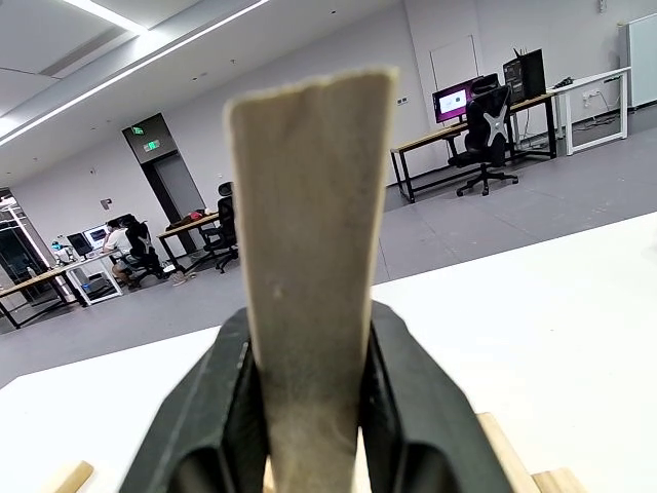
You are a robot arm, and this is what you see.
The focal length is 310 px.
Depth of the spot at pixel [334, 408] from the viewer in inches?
2.7 inches

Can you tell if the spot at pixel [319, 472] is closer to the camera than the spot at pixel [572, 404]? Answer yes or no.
yes

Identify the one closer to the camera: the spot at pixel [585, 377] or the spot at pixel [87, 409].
the spot at pixel [585, 377]

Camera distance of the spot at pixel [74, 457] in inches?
14.6 inches

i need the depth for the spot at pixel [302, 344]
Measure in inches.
2.5 inches

